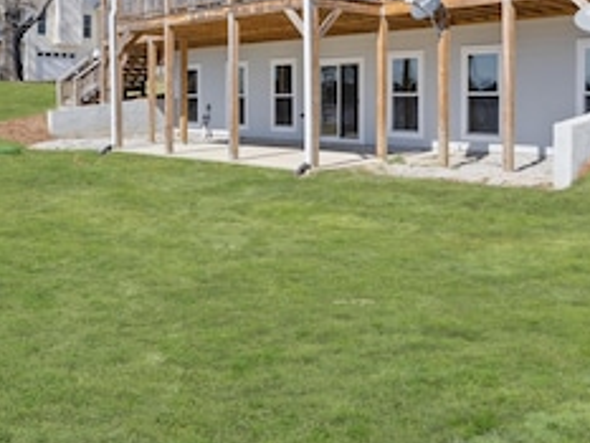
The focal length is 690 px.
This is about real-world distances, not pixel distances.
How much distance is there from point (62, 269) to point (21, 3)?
1186 inches

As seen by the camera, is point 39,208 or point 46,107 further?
point 46,107

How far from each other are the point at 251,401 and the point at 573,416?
174 cm

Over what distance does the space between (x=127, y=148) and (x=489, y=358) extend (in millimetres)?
14274

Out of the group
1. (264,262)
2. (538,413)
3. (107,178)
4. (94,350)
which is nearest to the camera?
(538,413)

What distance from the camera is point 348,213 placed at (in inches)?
362

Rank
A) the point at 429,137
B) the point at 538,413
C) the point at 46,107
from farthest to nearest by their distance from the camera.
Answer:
the point at 46,107 > the point at 429,137 > the point at 538,413

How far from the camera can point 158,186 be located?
11.8 meters

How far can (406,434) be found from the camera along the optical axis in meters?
3.63

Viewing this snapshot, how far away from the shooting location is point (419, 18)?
1304 cm

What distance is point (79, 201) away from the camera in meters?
10.5

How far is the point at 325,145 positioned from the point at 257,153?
7.37 feet

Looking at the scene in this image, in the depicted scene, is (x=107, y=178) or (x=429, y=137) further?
(x=429, y=137)

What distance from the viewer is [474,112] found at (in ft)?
46.7

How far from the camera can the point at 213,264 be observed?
705 centimetres

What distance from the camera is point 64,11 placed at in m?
43.4

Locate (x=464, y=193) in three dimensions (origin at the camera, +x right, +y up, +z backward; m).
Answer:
(2.47, 0.43, -9.86)

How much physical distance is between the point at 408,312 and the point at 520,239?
2664 millimetres

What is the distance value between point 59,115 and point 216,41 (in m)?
4.81

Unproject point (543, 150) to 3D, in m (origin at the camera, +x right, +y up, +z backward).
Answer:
(4.94, 1.43, -13.28)

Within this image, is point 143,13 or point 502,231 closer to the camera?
point 502,231

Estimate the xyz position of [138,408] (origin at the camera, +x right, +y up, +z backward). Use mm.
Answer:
(-823, -972, -4039)

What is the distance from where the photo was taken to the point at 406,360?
14.8ft
